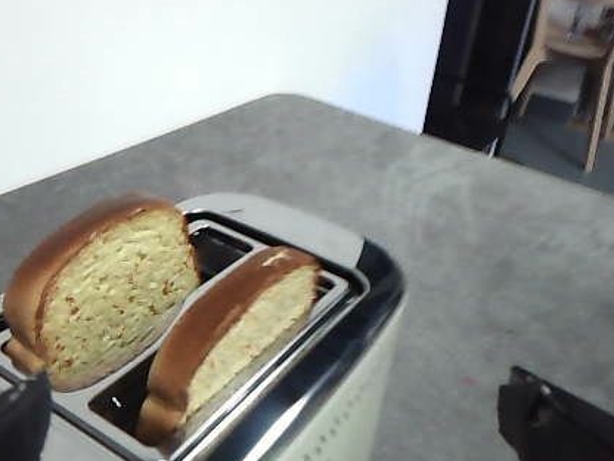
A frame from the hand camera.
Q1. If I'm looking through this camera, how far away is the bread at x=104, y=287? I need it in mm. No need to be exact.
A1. 298 mm.

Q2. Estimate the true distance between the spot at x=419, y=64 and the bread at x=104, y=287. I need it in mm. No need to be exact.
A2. 1419 mm.

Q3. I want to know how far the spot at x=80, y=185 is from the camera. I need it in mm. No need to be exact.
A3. 785 mm.

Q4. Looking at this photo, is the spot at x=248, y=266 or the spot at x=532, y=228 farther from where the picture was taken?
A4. The spot at x=532, y=228.

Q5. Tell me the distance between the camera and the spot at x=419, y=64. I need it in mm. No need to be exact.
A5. 1607 mm.

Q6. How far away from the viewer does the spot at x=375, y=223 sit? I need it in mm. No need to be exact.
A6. 779 mm.

